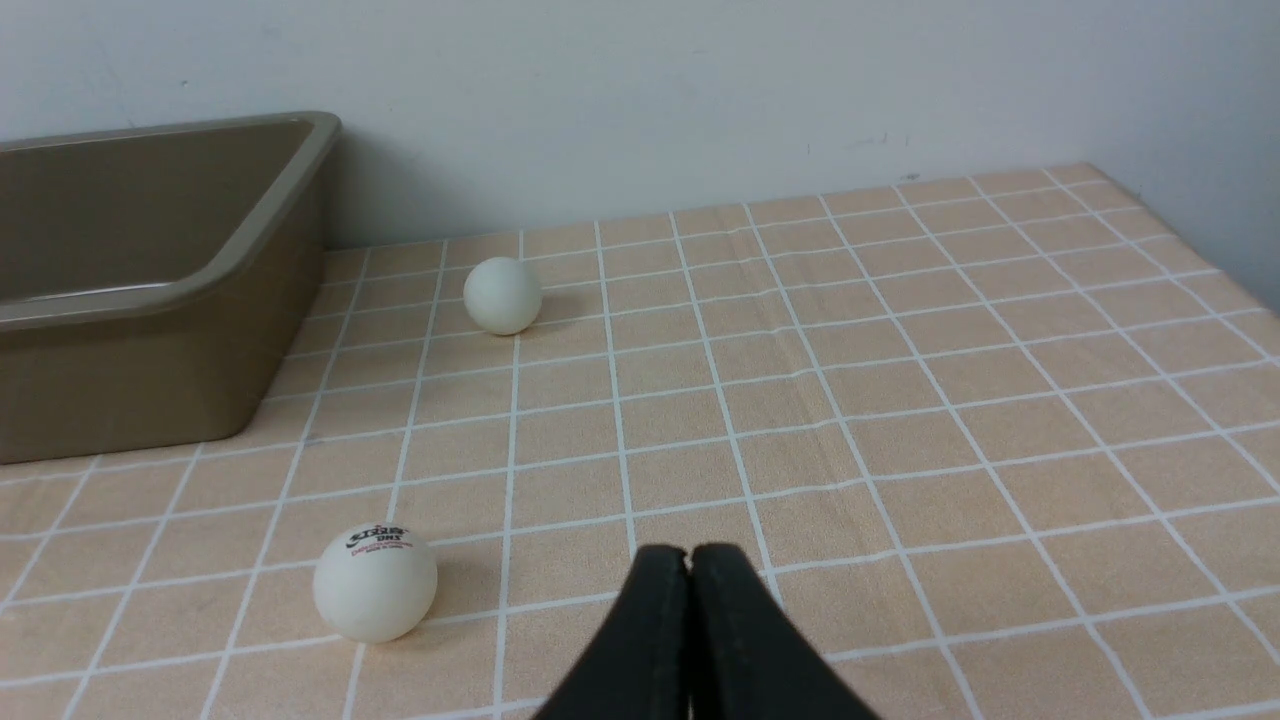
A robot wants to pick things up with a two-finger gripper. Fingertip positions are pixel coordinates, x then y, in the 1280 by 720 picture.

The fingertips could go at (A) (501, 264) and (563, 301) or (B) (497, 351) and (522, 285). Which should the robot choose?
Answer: B

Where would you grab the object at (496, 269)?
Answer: [[435, 341], [578, 295]]

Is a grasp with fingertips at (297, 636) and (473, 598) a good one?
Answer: Yes

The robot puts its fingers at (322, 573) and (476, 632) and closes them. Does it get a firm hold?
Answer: Yes

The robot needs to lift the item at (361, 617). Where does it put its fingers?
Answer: [[263, 633], [507, 587]]

